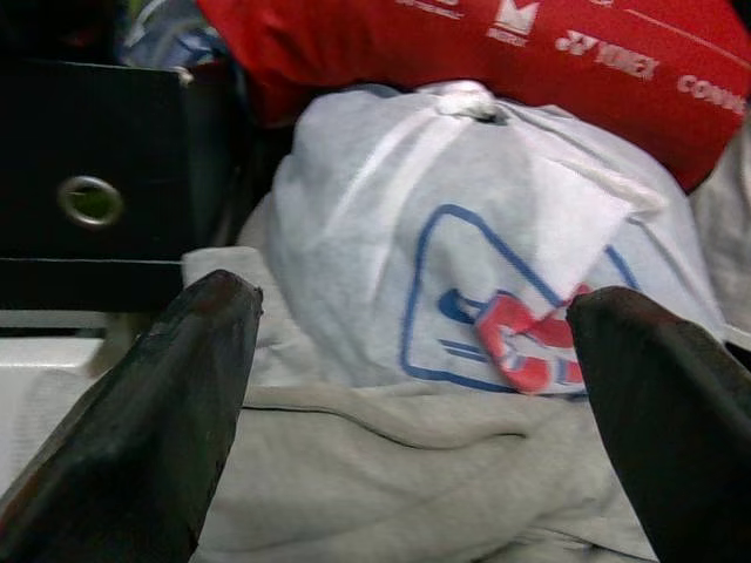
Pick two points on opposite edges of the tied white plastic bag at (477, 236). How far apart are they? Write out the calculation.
Physical size ≈ 24.2 cm
Edges: (266, 228), (698, 245)
Apparent size = √((698 - 266)² + (245 - 228)²) = 432 px
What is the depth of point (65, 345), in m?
0.253
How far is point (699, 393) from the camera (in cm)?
6.4
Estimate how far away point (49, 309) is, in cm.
24.2
